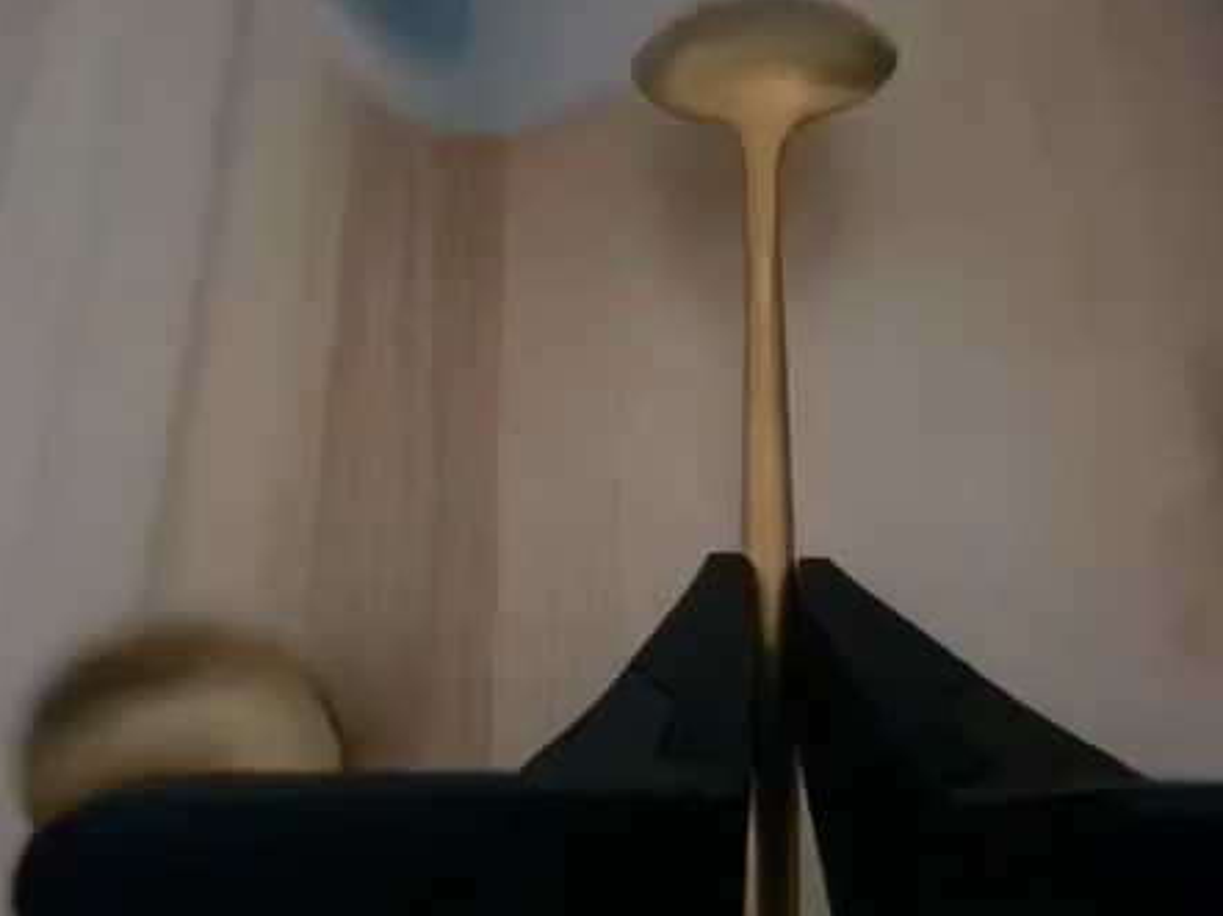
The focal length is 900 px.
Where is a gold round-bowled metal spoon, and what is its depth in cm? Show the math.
Pixel: (184, 698)
Endpoints: (22, 738), (313, 685)
Size in the image = sqrt((313 - 22)**2 + (738 - 685)**2) = 296 px
Real size ~ 4.0 cm
Distance from the camera = focal length * real size / size in the image = 900 * 4.0 / 296 = 12.2 cm
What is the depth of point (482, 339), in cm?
14.1
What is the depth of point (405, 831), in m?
0.034
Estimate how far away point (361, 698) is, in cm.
12.3
